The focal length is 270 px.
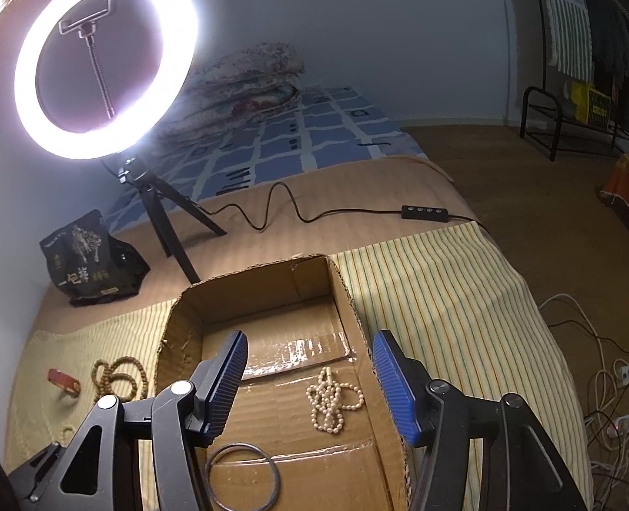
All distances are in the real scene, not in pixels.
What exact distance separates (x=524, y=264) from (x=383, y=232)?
0.62 m

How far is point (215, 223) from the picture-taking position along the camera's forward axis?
456mm

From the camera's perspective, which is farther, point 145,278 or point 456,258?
point 145,278

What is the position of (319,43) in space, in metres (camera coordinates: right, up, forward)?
(0.031, 1.121, 1.086)

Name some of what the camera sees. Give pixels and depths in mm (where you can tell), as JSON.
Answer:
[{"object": "shallow cardboard box", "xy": [175, 324], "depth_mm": 236}, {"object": "brown wooden bead necklace", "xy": [110, 377]}, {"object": "red leather bracelet", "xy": [65, 381]}, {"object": "dark bangle", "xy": [243, 479]}, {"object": "pearl necklace", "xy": [331, 402]}, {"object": "black printed bag", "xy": [92, 258], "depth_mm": 336}]

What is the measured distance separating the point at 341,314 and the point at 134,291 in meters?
0.34

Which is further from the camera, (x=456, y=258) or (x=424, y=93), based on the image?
(x=424, y=93)

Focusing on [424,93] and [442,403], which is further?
[424,93]

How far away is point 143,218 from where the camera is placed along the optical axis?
57.5 cm

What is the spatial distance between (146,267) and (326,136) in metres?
0.56

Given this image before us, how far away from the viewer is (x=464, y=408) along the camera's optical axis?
0.06m

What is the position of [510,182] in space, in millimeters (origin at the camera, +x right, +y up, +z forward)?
(863, 334, 921)

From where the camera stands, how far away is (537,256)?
2.086 feet

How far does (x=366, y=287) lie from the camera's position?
0.946ft

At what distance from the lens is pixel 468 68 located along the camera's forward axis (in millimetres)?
1145

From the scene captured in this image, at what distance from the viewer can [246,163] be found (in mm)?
661

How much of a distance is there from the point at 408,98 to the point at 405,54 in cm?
28.6

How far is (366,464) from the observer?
15.9cm
